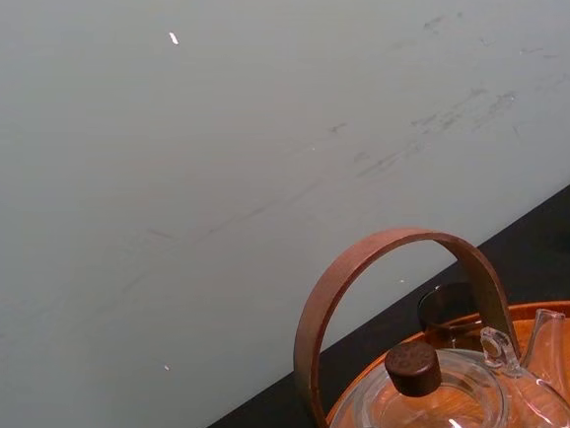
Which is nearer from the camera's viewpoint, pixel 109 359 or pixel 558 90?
pixel 109 359

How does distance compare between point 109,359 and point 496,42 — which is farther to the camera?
point 496,42

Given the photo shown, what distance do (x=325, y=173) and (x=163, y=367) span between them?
0.795 ft

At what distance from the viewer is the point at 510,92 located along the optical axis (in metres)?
0.470

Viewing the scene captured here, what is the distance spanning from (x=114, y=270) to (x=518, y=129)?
48.5 centimetres

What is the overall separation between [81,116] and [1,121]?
0.181 feet

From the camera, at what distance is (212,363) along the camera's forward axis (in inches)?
14.92

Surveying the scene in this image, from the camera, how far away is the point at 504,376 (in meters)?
0.187

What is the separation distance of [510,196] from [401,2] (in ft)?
0.905

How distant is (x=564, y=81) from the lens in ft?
1.638

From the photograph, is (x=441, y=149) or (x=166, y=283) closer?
(x=166, y=283)

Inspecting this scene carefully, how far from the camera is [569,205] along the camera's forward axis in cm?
47.9

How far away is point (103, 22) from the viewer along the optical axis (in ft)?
0.994

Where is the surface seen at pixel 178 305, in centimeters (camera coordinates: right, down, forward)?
(-9.7, 8.4, 35.7)

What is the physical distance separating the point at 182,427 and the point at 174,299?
132 mm

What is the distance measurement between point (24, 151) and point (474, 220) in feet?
1.562

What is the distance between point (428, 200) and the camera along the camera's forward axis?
45.3cm

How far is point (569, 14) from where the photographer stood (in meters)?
0.479

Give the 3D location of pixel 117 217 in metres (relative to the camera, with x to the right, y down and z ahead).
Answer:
(-0.141, 0.003, 0.327)

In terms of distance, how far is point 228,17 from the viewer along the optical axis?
335mm

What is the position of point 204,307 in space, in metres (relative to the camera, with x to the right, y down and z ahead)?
(-0.076, 0.088, 0.367)
